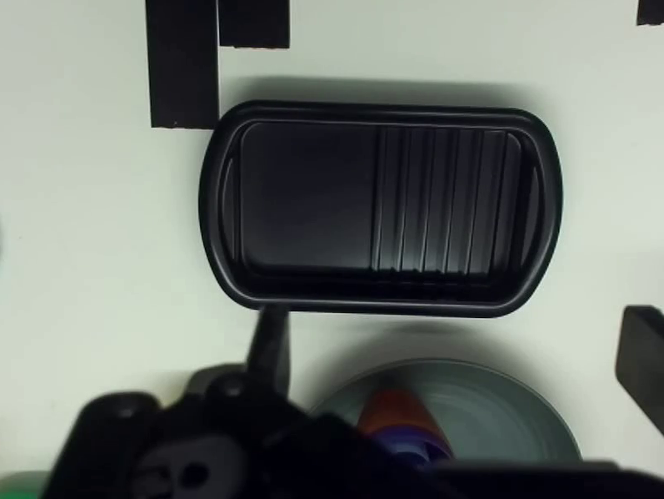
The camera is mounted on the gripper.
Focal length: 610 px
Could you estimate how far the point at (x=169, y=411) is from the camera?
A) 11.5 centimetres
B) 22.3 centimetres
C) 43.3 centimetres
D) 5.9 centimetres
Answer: A
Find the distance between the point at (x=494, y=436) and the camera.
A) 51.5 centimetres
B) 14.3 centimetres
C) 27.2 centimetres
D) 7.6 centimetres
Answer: A
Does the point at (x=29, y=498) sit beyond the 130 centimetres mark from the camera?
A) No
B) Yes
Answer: A
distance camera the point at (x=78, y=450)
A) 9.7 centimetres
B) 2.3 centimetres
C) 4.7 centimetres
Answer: A
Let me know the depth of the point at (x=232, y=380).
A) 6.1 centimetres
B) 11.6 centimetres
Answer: B
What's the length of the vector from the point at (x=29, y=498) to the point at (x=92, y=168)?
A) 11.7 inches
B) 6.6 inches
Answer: A
